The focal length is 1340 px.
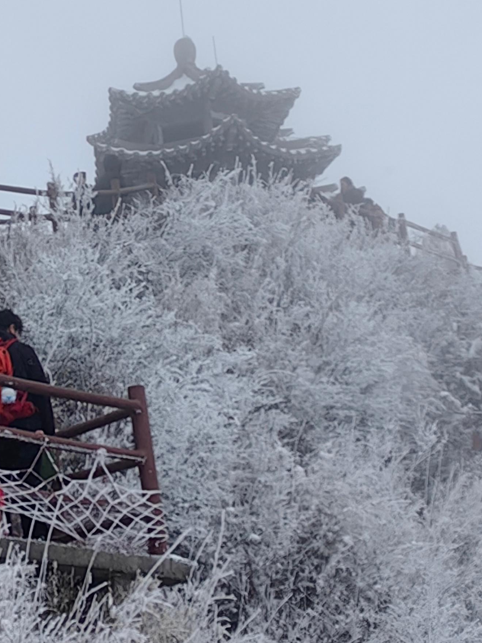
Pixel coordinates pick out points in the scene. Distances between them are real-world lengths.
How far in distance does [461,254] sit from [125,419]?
52.4ft

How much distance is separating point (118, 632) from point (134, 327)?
6991 mm

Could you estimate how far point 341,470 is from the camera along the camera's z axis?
13209 millimetres

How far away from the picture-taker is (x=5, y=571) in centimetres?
688

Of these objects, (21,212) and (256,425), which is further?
(21,212)

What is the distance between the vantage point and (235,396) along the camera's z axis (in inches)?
540

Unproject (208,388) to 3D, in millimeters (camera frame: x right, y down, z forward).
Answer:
(-327, 663, 13417)

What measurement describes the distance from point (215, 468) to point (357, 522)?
136cm

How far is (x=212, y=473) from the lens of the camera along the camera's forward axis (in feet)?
40.4

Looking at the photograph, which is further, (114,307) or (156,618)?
(114,307)

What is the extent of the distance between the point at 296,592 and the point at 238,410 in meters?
2.18

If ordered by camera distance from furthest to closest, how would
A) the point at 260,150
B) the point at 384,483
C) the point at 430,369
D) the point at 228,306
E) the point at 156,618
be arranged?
the point at 260,150
the point at 430,369
the point at 228,306
the point at 384,483
the point at 156,618

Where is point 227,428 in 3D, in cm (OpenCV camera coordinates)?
(-14, 103, 1317)

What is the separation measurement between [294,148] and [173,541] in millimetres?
16510

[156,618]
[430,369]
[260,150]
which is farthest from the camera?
[260,150]

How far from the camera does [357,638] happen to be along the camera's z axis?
1174 centimetres

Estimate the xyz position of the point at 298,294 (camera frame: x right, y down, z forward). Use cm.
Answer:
(77, -37, 1802)

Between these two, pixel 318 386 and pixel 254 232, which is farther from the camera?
pixel 254 232

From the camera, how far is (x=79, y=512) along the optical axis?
28.6ft

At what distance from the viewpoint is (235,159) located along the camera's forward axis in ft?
83.4

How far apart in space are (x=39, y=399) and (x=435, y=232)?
18104 mm

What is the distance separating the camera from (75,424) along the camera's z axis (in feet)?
35.1

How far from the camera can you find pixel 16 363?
892cm
